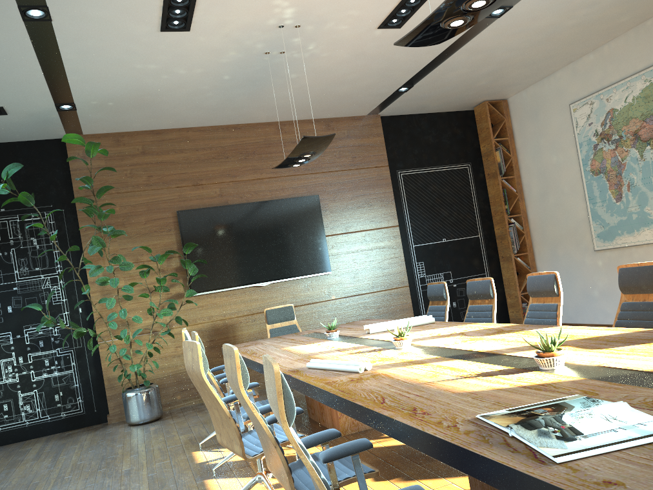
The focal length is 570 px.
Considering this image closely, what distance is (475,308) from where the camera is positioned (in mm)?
5568

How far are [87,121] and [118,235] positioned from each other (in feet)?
5.33

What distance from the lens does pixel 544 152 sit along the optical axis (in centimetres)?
861

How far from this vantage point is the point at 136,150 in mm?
7655

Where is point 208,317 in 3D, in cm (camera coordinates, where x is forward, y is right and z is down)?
(772, -160, 99)

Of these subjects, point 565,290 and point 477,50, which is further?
point 565,290

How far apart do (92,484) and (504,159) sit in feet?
24.5

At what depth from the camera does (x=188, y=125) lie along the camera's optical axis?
7.83 m

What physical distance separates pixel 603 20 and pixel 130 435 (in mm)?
7051

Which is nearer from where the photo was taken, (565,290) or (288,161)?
(288,161)

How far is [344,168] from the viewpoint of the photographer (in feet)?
28.2

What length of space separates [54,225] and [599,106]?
23.7ft

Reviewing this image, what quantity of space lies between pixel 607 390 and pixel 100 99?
234 inches

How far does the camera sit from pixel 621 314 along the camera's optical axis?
3.93m

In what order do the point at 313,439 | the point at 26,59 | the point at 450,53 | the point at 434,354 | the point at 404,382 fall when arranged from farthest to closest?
1. the point at 450,53
2. the point at 26,59
3. the point at 434,354
4. the point at 404,382
5. the point at 313,439

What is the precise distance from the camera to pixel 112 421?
7.16m

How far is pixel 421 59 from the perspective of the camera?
6.79 m

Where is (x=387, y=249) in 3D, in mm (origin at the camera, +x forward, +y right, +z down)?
(8678, 925, 71)

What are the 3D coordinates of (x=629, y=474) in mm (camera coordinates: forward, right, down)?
(1307, 705, 534)

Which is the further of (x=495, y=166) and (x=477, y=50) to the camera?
(x=495, y=166)

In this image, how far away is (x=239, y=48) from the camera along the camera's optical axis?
5674mm

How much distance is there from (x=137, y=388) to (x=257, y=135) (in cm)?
380

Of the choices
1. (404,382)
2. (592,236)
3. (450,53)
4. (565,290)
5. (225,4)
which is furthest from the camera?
(565,290)
